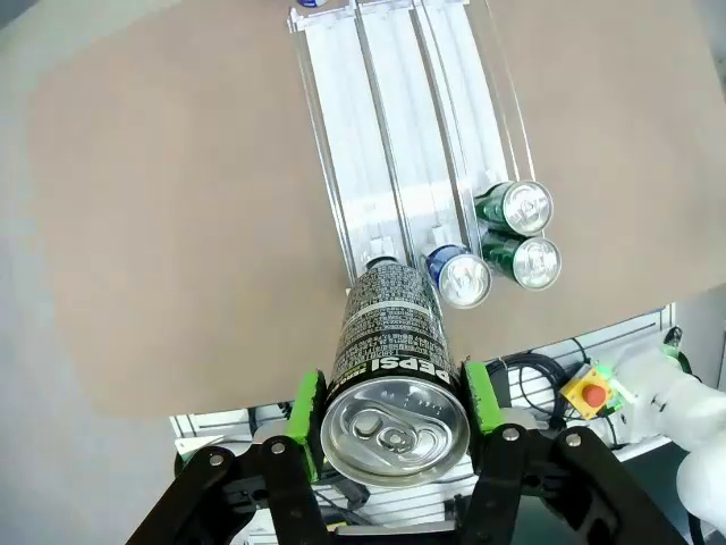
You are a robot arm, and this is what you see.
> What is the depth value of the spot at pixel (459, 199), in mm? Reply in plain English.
Measured from the camera, the spot at pixel (459, 199) is 500 millimeters away.
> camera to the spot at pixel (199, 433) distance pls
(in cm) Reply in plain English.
The spot at pixel (199, 433) has a depth from the camera of 74.1 centimeters.
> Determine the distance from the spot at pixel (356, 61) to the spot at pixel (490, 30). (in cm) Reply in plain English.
The 3D distance between the spot at pixel (356, 61) and the spot at pixel (490, 30) comes to 18.9 centimeters.
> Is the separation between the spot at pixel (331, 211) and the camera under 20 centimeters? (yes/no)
No
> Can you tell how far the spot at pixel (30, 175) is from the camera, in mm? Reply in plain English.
The spot at pixel (30, 175) sits 487 millimeters from the camera.
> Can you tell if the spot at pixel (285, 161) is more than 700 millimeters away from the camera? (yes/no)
No
